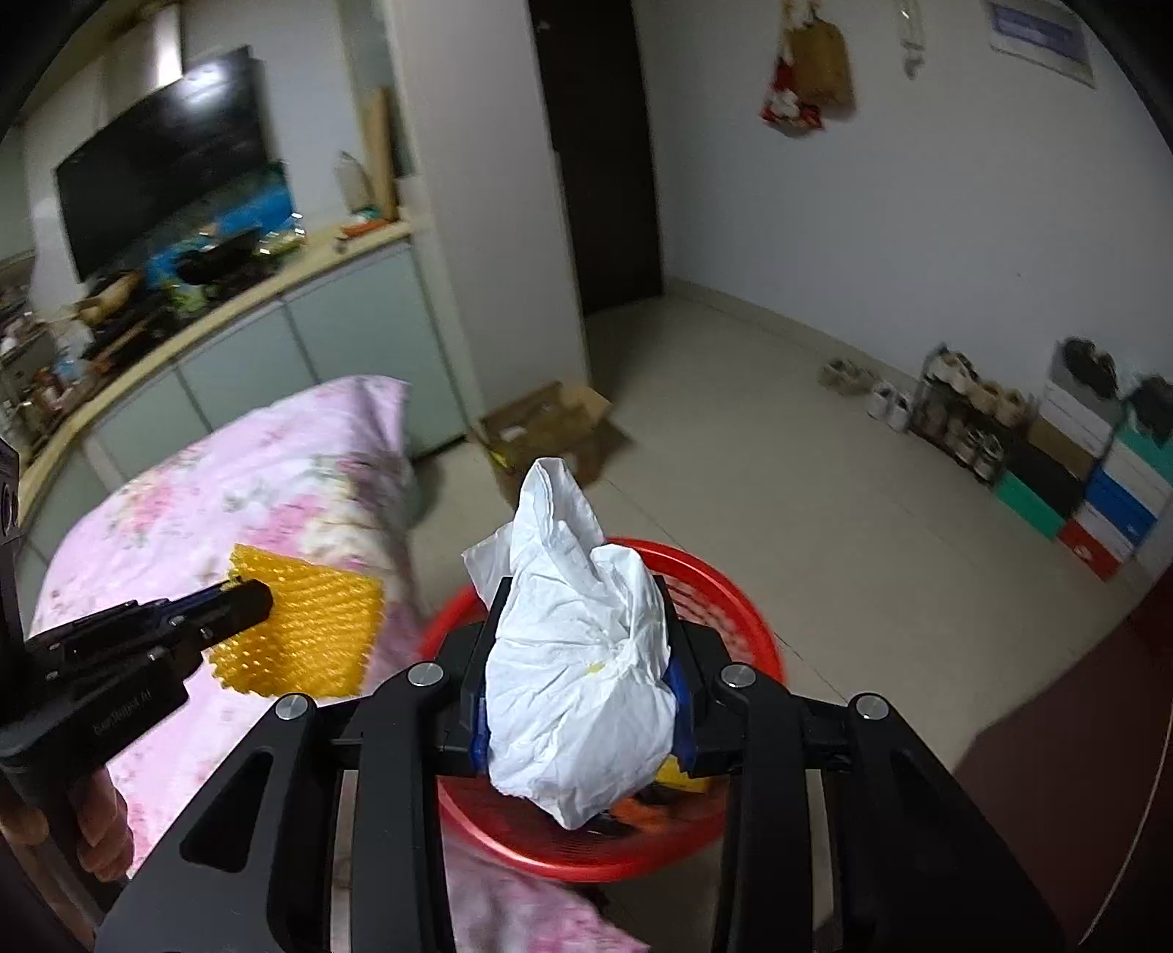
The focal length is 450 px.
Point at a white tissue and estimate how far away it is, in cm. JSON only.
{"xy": [580, 706], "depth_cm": 7.3}
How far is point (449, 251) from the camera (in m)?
0.879
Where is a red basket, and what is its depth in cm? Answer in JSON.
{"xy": [511, 828], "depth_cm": 18.3}
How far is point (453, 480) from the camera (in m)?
1.389
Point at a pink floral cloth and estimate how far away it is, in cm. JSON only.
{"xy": [307, 478], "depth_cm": 35.8}
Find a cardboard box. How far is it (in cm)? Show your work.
Pixel: (559, 418)
Edges: (493, 470), (607, 415)
Size in pixels = √((607 - 493)² + (470 - 415)²) = 127 px
True size ≈ 33.0 cm
Depth = focal length × true size / size in pixels = 450 × 33.0 / 127 = 116.9 cm
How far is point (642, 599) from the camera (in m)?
0.092
